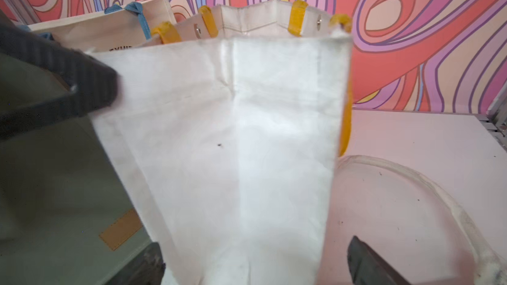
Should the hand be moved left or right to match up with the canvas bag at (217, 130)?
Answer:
Left
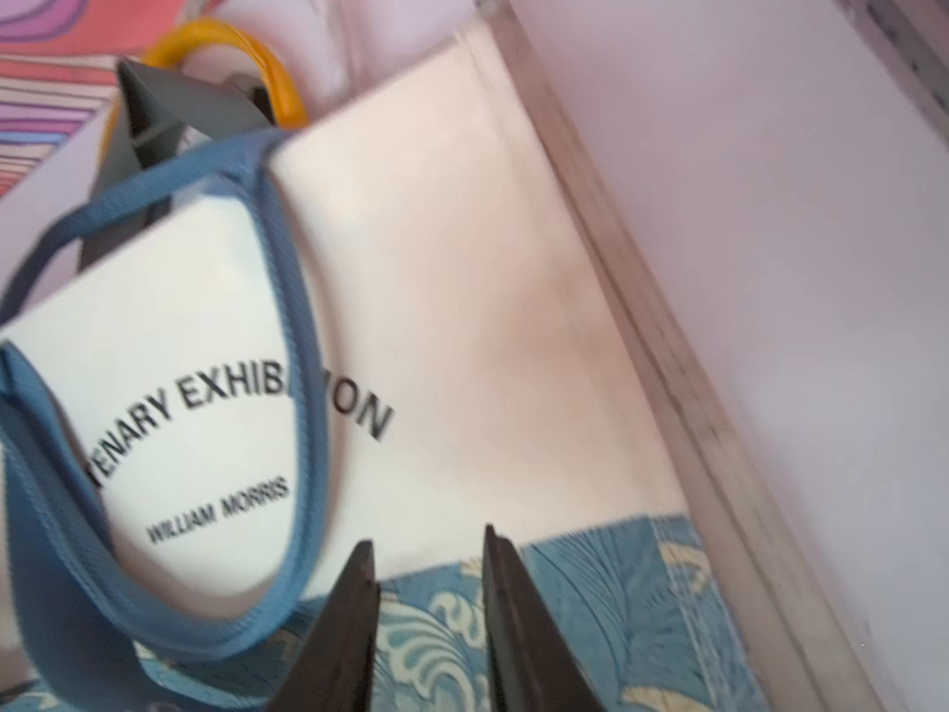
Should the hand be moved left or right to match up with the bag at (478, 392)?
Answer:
Right
